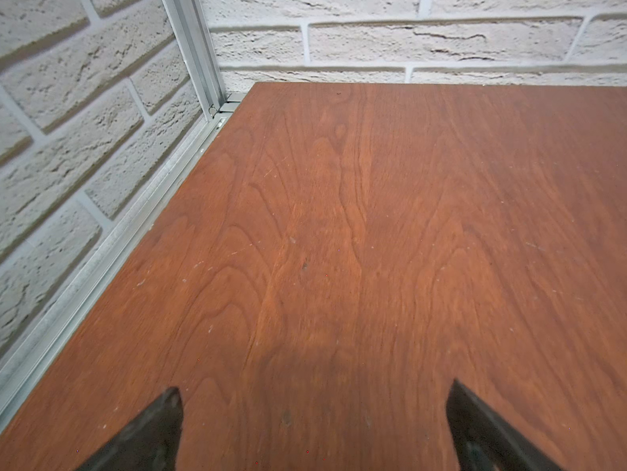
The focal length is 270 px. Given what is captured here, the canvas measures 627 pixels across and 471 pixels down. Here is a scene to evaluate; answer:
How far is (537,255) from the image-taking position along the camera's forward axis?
19.4 centimetres

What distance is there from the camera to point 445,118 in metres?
0.317

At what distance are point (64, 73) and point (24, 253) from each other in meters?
0.146

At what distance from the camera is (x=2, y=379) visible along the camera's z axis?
196 mm

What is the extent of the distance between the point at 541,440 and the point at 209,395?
17.5cm

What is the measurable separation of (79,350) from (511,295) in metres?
0.290

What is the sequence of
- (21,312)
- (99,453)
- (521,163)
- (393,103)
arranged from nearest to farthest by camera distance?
1. (99,453)
2. (21,312)
3. (521,163)
4. (393,103)

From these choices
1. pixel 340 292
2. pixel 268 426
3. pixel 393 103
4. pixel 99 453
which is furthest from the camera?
pixel 393 103

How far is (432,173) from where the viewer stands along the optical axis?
0.259 m

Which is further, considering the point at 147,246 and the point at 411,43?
the point at 411,43

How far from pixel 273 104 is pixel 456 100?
0.237 m

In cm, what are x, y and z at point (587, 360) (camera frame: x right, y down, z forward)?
(15.6, 6.7, 14.9)

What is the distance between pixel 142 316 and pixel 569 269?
303 millimetres

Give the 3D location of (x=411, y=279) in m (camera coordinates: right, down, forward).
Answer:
(0.070, 0.030, 0.189)

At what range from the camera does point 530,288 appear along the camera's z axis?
179mm

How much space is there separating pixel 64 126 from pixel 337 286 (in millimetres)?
269

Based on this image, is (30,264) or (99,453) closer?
(99,453)

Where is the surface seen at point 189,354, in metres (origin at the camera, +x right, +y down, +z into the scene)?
(-0.079, 0.070, 0.169)

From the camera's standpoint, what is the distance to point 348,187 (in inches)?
10.06

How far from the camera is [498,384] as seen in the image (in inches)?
5.69

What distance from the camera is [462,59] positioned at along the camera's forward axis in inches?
13.94

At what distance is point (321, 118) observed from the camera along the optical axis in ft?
1.111

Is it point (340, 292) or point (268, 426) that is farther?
point (340, 292)
